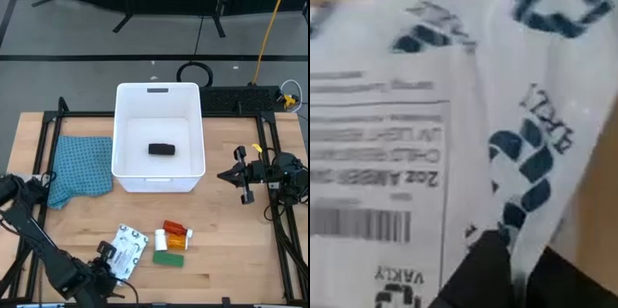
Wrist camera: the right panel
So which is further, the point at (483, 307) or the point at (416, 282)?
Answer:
The point at (416, 282).
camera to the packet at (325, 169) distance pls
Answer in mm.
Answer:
151 millimetres.
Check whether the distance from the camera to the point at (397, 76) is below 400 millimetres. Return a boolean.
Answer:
True
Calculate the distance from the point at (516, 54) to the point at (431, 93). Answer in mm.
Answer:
30 millimetres.
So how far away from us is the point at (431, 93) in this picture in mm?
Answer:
141 millimetres.
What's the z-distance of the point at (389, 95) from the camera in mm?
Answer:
146 millimetres.
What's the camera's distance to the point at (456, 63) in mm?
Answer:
139 millimetres.
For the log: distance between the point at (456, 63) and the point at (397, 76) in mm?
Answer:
19 millimetres.
